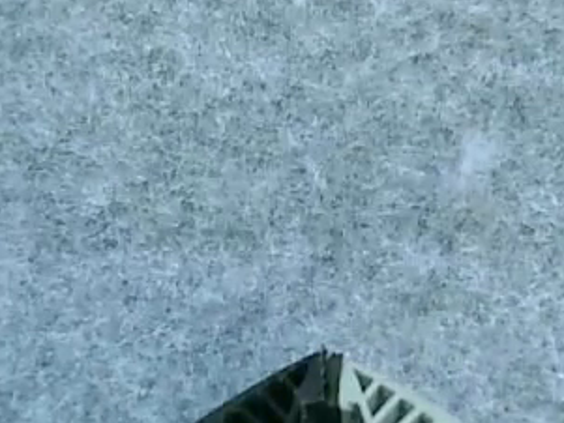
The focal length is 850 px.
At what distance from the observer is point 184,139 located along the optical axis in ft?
0.441

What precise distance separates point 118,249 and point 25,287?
0.016m

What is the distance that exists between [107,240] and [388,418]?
53 millimetres

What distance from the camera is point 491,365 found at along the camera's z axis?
12.4 cm

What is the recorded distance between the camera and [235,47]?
5.31 inches

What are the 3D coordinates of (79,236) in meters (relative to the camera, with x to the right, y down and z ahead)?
(-0.031, 0.004, 0.135)

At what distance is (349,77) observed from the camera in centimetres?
13.2

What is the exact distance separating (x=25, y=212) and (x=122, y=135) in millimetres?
19

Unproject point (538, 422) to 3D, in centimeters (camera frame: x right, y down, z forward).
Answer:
(3.8, 3.1, 12.2)

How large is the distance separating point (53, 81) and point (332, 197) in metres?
0.048

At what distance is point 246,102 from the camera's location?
5.26 inches

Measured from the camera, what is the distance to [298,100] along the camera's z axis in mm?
132

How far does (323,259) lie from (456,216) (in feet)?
0.070

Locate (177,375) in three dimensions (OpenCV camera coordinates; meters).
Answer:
(-0.016, 0.025, 0.130)

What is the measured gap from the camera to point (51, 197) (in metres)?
0.136

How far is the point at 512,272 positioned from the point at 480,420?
0.074ft

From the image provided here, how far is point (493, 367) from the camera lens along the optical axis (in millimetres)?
124

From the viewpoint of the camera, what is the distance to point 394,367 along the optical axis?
126mm
